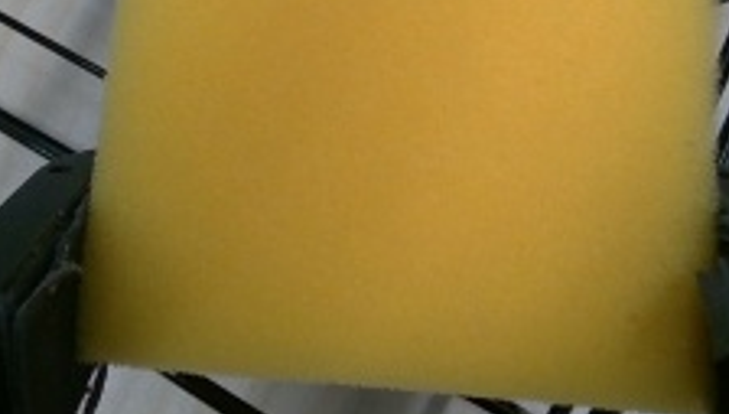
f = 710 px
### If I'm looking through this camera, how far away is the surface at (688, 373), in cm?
The camera is 7.9 centimeters from the surface at (688, 373).

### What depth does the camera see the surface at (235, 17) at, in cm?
About 7.6 centimeters from the camera.

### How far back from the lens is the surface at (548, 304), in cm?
Maybe 7.7 centimeters.

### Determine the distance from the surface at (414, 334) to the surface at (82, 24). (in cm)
Roughly 13.1 centimeters in a straight line.

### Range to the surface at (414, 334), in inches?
About 3.0 inches.

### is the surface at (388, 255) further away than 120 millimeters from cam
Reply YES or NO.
NO.

